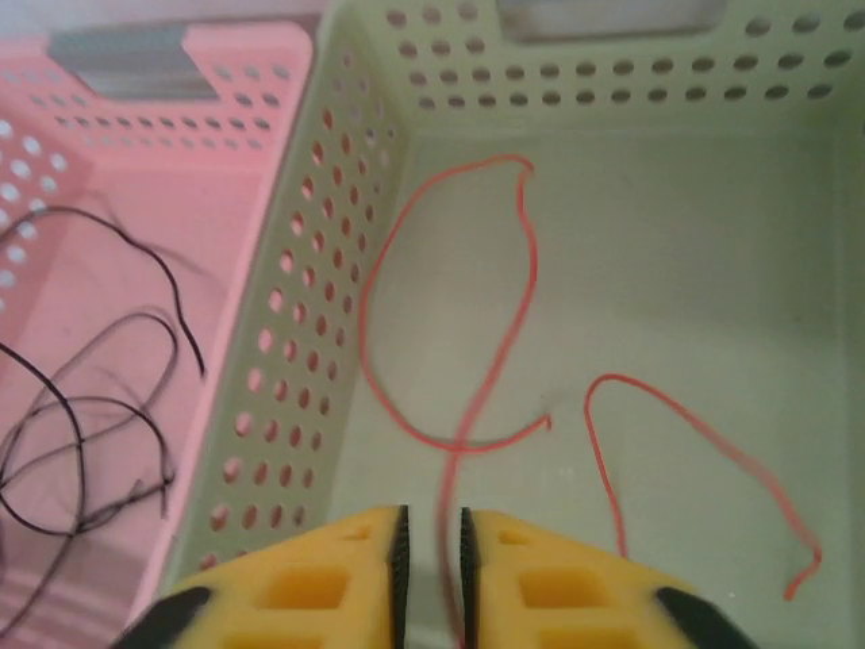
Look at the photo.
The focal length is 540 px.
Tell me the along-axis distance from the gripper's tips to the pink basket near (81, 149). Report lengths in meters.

about 0.252 meters

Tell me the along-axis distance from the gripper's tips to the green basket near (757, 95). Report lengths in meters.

about 0.160 meters

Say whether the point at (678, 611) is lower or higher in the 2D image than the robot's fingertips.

lower

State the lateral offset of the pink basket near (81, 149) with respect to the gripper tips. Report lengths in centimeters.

20.6 centimeters to the left

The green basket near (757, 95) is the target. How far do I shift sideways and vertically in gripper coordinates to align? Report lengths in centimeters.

12.6 centimeters to the right, 6.4 centimeters up

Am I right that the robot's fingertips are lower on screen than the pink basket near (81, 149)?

yes

